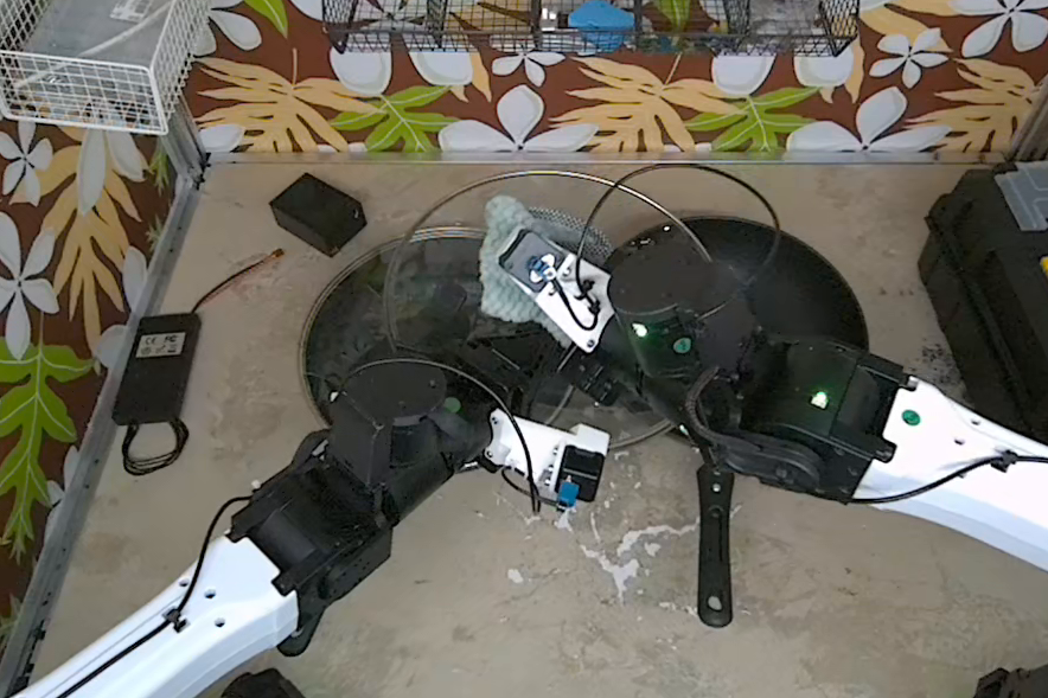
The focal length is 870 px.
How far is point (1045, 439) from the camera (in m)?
0.837
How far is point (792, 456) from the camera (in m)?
0.468
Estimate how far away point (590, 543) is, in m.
0.890
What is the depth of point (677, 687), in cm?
80.9
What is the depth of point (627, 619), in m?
0.846
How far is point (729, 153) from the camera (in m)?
1.276
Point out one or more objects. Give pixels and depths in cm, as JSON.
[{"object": "small black box", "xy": [308, 207], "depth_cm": 114.6}, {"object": "white wire basket", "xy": [95, 11], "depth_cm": 87.1}, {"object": "black power adapter", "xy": [159, 371], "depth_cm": 100.1}, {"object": "blue object in basket", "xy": [605, 23], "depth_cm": 95.2}]
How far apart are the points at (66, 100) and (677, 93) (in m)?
0.733
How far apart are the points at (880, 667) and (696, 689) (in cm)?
17.7
